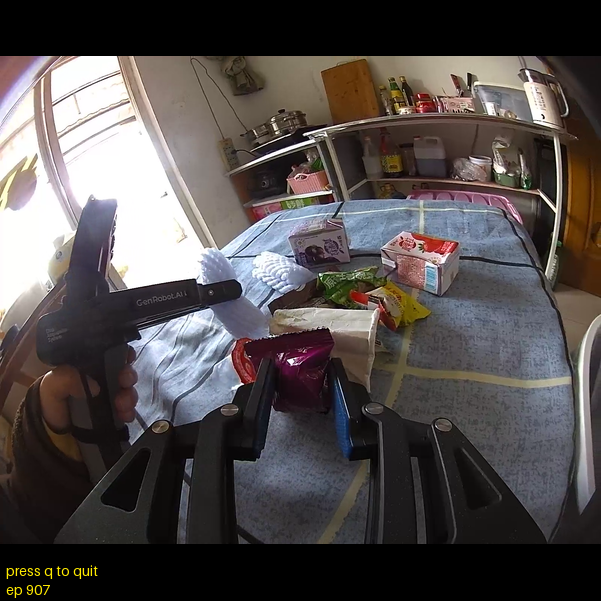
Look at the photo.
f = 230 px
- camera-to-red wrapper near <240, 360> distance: 6.1 in
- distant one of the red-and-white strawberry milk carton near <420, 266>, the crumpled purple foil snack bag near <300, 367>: the red-and-white strawberry milk carton
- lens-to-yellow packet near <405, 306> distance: 7.0 in
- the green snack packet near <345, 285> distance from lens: 8.6 in
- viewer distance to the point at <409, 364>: 6.1 in
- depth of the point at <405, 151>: 35.4 in
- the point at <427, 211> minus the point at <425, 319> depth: 5.8 in
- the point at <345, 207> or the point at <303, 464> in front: the point at <303, 464>
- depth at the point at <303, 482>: 4.5 in
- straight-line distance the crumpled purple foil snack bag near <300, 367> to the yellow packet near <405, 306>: 4.5 in
